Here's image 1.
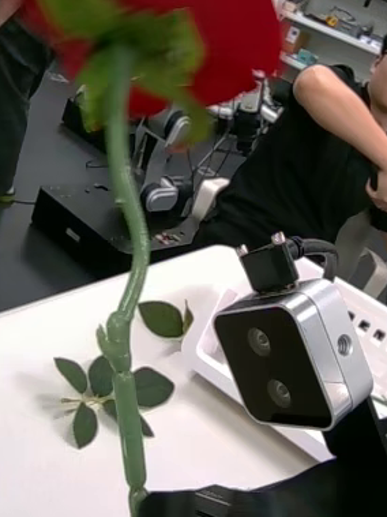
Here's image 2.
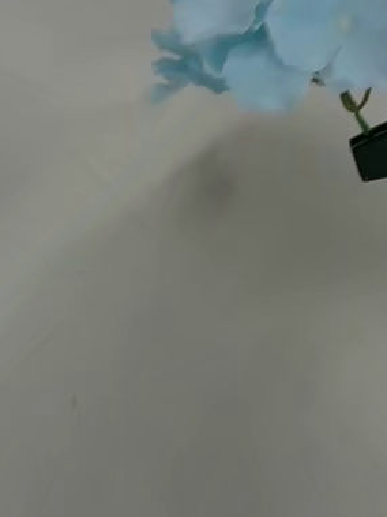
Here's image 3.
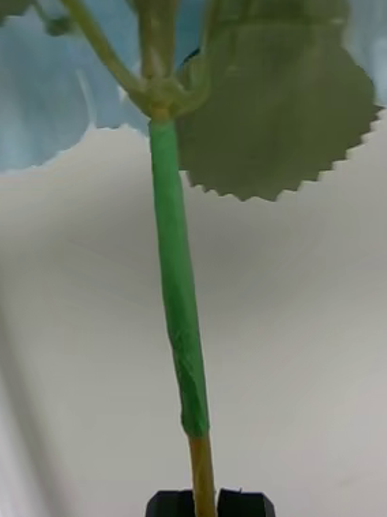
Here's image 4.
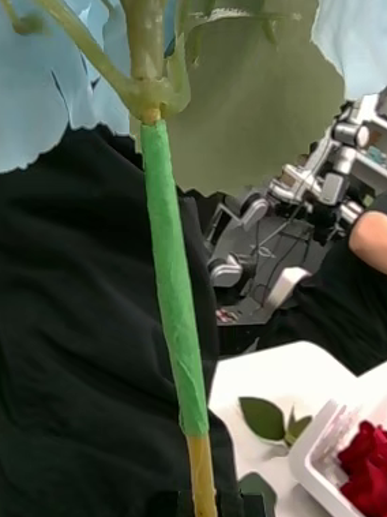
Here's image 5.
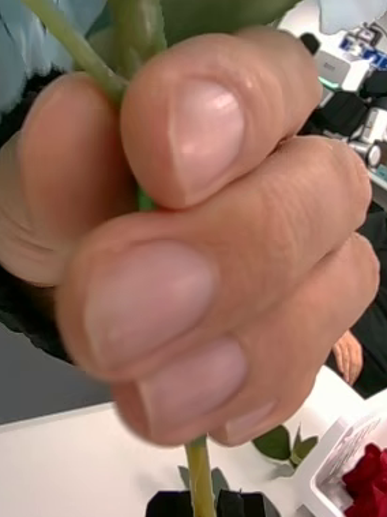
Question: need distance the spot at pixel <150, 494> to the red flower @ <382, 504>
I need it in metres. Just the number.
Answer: 0.26

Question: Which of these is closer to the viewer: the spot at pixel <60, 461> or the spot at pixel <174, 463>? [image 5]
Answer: spot at pixel <60, 461>

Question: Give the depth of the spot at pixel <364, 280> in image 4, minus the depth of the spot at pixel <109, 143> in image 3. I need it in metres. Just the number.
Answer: 1.05

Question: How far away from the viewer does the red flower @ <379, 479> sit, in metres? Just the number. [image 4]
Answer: 0.58

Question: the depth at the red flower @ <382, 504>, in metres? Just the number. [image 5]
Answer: 0.58

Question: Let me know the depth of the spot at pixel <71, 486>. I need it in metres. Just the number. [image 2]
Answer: 0.31

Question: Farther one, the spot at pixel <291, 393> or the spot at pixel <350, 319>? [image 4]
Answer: spot at pixel <350, 319>

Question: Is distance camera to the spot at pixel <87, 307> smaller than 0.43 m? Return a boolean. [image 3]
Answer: true

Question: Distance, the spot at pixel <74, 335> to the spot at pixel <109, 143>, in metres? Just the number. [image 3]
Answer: 0.11

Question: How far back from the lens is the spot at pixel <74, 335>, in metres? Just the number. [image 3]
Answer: 0.31

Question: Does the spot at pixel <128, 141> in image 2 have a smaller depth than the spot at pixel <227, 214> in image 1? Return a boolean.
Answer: true

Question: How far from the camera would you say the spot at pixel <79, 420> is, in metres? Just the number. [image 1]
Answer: 0.51

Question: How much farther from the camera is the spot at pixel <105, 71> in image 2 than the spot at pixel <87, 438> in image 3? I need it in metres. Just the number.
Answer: 0.07

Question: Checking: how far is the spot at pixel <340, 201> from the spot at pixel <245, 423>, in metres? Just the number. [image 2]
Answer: 0.20

